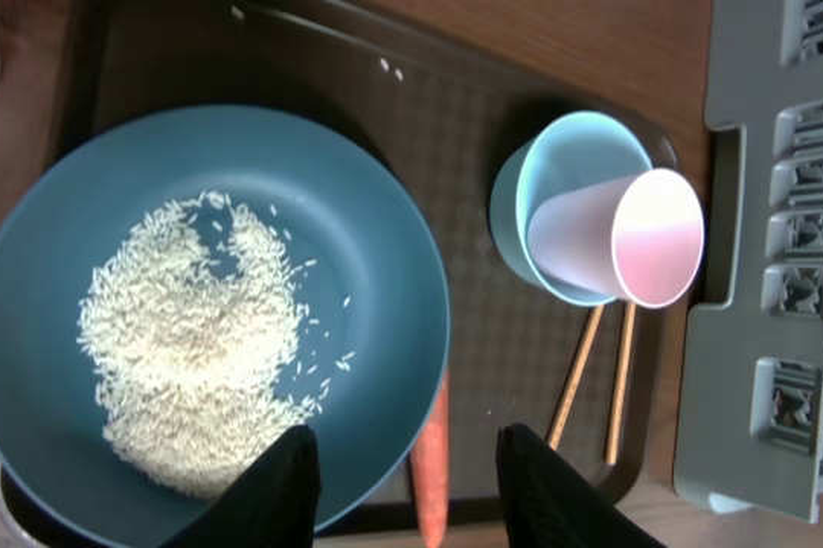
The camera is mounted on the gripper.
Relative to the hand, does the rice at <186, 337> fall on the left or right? left
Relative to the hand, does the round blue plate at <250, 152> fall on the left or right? left
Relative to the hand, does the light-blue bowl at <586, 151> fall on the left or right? right
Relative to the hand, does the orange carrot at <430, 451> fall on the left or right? right
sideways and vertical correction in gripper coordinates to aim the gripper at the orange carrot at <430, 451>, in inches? 0.5 right; 5.5 down
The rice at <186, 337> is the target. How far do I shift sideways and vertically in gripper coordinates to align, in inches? 4.3 left; 2.5 down
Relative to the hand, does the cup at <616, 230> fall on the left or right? right
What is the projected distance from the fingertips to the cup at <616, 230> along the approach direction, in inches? 6.7
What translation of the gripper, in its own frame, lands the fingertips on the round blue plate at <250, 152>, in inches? 3.0 left; 0.8 up; 6.7 forward
